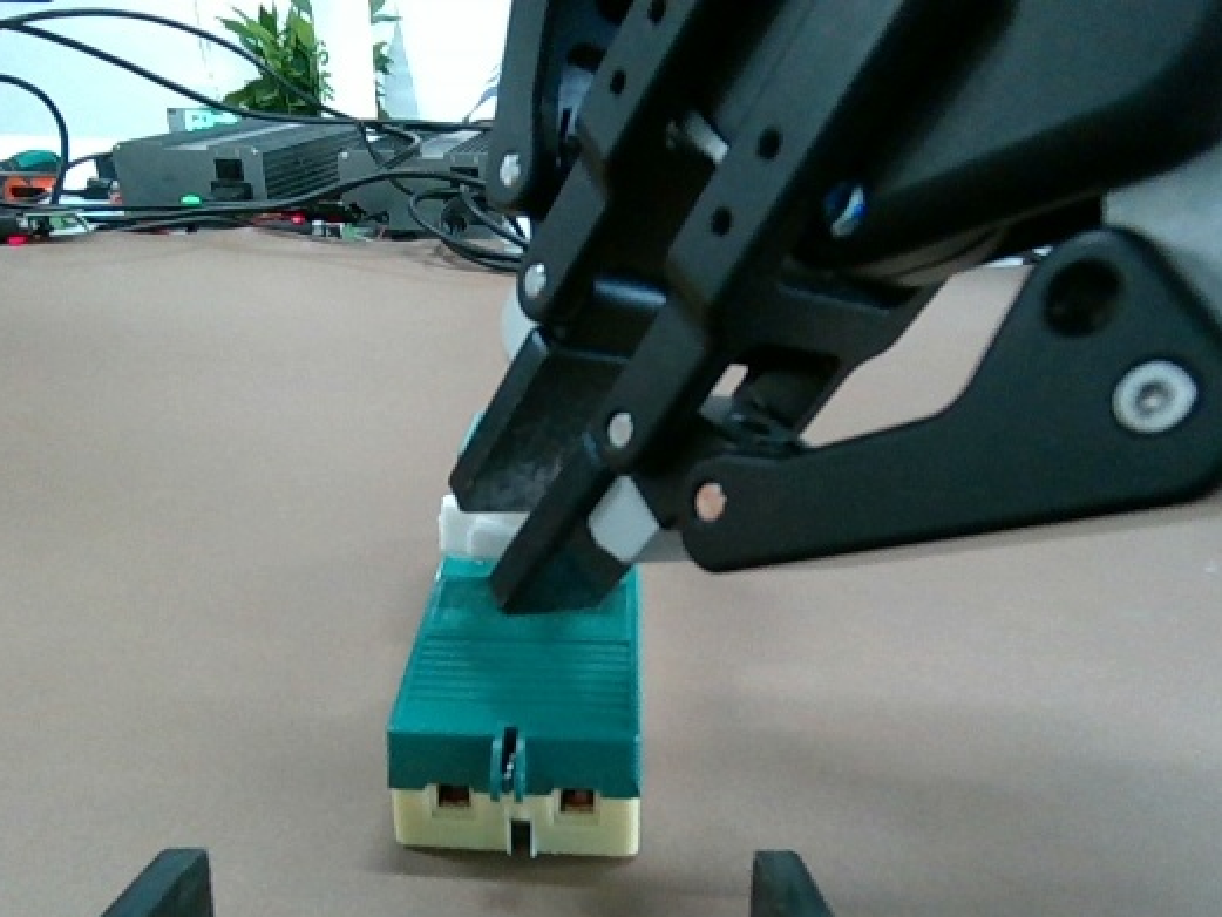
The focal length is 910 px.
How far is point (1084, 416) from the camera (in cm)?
8.5
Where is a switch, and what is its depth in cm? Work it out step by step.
Location: (512, 704)
Opposite edges: (402, 687), (639, 687)
Apparent span = 639 - 402 = 237 px
Real span ≈ 4.2 cm
Distance from the camera = focal length × real span / apparent span = 910 × 4.2 / 237 = 16.1 cm
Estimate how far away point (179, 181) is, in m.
0.707
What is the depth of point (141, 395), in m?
0.368
